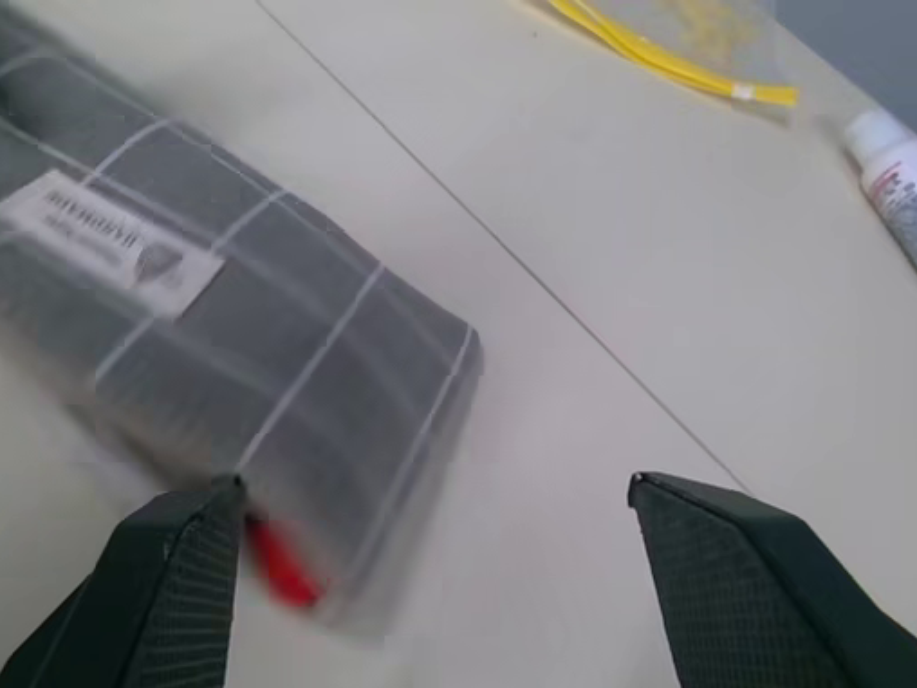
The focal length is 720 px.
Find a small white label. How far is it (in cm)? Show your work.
Location: (121, 248)
Endpoints: (14, 193), (200, 293)
Size in the image = sqrt((200 - 14)^2 + (293 - 193)^2) = 211 px
Physical size ≈ 5.1 cm
Depth = focal length * physical size / size in the image = 720 * 5.1 / 211 = 17.4 cm
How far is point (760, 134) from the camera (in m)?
0.44
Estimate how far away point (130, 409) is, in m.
0.17
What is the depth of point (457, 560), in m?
0.22
